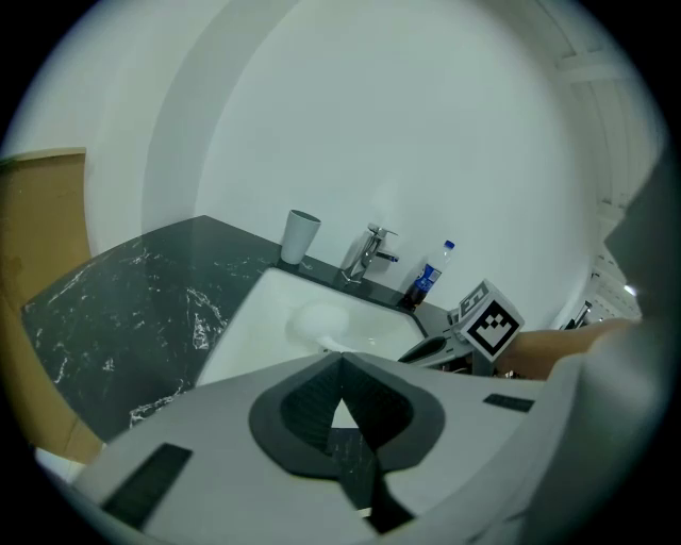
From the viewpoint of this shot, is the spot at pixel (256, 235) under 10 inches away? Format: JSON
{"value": false}
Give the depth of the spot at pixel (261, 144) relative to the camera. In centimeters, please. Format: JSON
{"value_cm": 36.5}
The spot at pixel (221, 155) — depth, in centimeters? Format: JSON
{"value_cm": 36.1}
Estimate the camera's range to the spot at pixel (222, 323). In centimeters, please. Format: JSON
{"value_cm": 21.7}
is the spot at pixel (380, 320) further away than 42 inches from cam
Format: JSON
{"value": false}
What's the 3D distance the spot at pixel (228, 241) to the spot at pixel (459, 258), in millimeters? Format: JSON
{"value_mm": 840}
